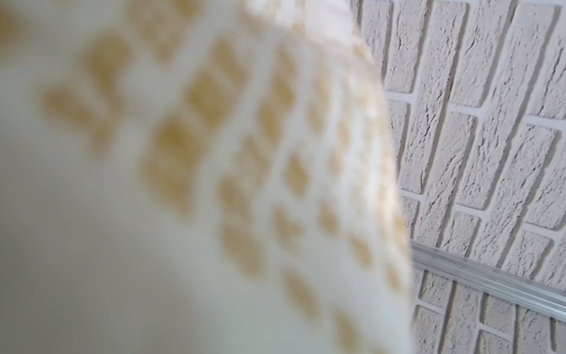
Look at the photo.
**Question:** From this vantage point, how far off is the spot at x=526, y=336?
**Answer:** roughly 64.9 cm

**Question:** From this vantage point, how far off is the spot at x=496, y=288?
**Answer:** roughly 70.3 cm

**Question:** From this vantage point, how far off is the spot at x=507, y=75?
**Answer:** roughly 54.8 cm

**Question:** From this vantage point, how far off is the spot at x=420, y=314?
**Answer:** roughly 65.3 cm

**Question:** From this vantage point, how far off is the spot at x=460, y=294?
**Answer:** roughly 69.6 cm

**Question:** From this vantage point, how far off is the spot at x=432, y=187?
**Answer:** roughly 67.5 cm

